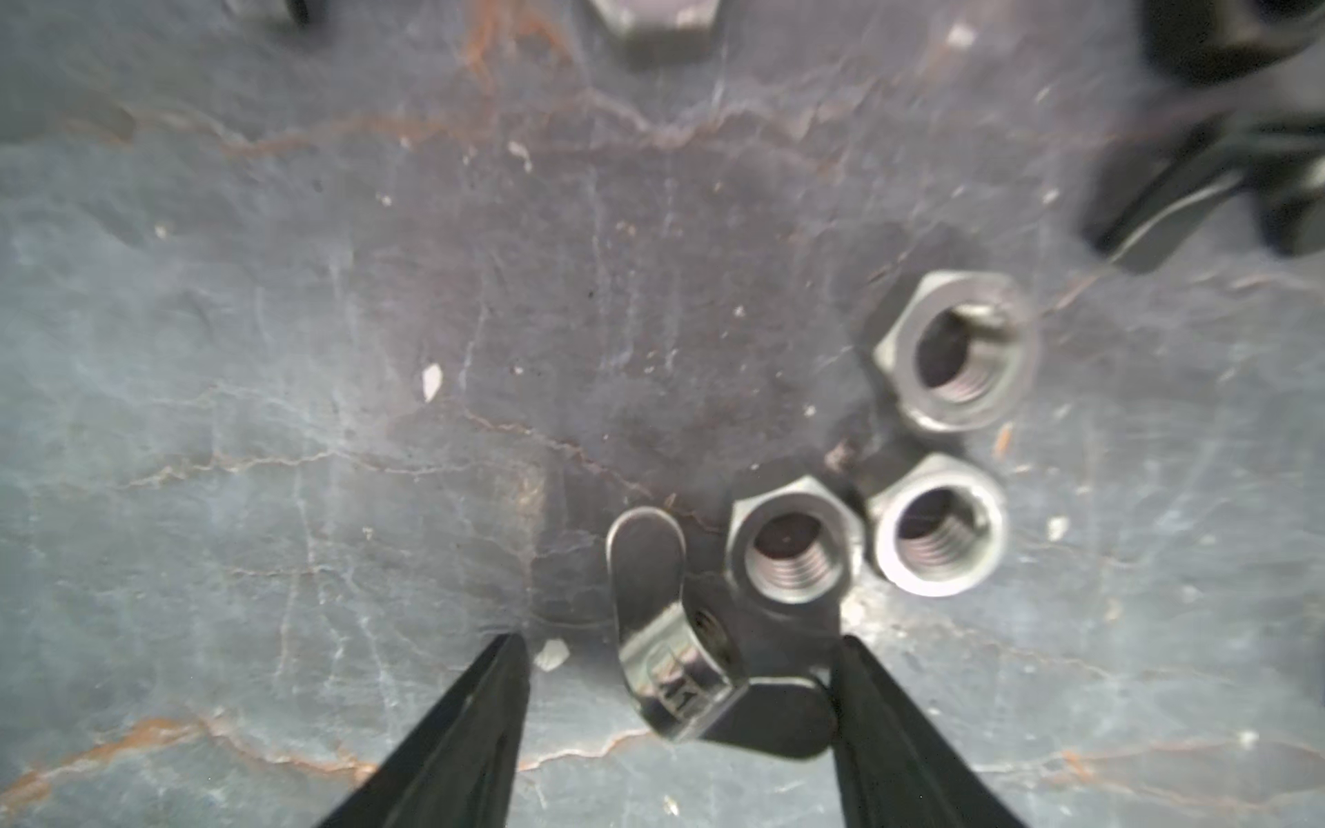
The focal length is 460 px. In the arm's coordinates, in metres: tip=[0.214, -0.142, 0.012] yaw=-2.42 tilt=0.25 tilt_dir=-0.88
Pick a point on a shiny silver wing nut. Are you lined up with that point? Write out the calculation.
Shiny silver wing nut: pixel (674, 667)
Where the gripper would land: (669, 664)
Error right in the image ≈ 0.001 m
Error up in the image ≈ 0.006 m
Image right, in the arm's axes = (cos(yaw), sin(yaw)) = (cos(-2.42), sin(-2.42)) = (-0.751, -0.661)
Image up, in the arm's axes = (-sin(yaw), cos(yaw)) = (0.661, -0.751)
Move = error right × image right + error up × image up = 0.001 × (-0.751, -0.661) + 0.006 × (0.661, -0.751) = (0.003, -0.005) m
Goal = tip + move = (0.214, -0.142) + (0.003, -0.005) = (0.217, -0.147) m
Distance to move = √(0.003² + (-0.005)²) = 0.006 m
Lined up (within 0.02 m)? 0.006 < 0.02, so yes
